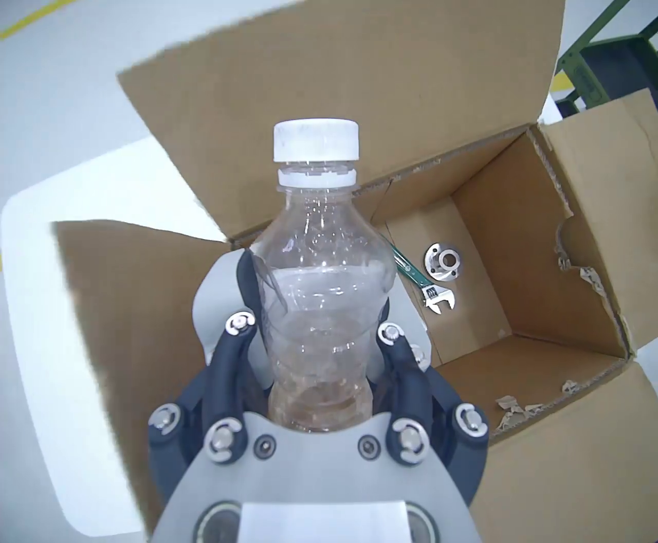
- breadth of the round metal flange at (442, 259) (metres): 0.053
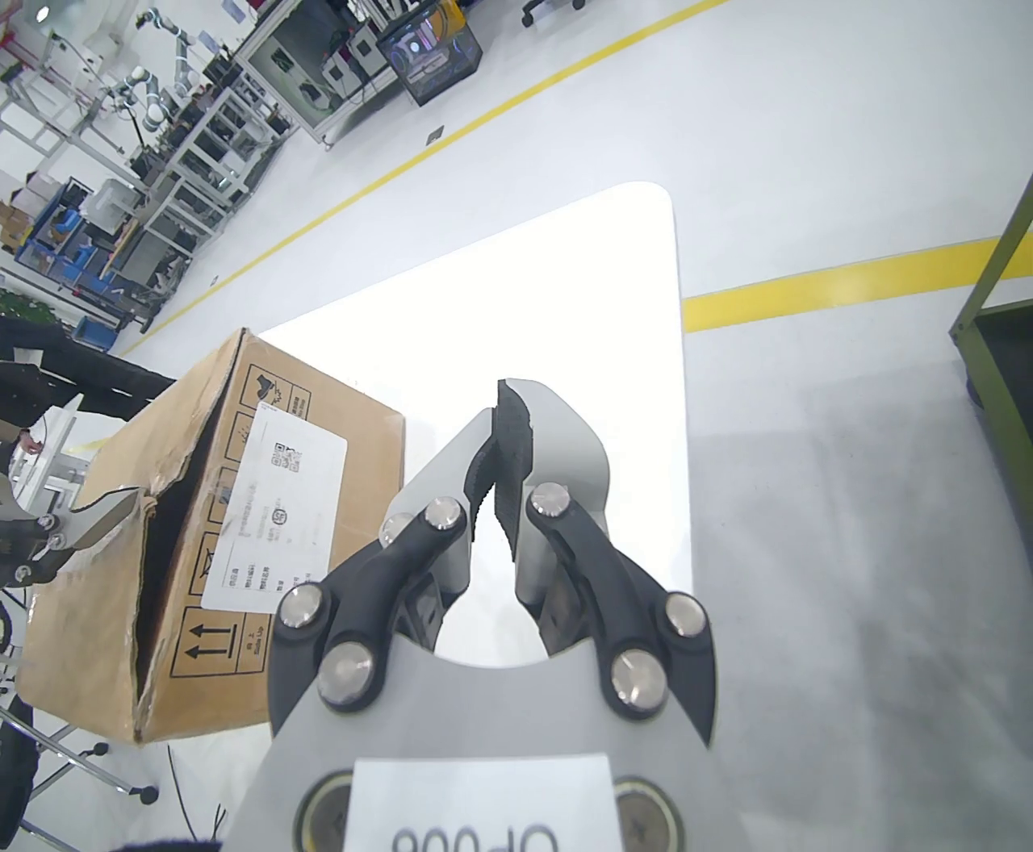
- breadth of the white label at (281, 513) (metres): 0.071
